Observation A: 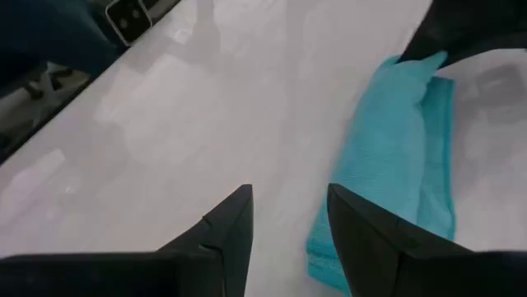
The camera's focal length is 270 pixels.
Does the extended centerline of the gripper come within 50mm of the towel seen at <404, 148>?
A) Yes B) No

B

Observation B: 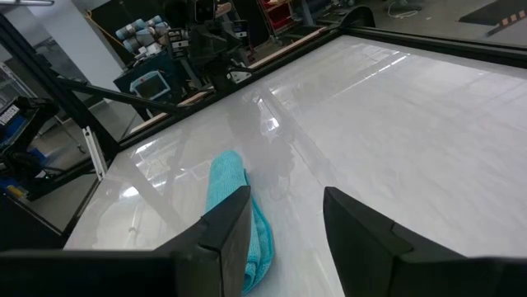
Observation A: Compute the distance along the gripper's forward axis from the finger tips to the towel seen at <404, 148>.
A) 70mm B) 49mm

A

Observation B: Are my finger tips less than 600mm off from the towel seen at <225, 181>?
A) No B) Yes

B

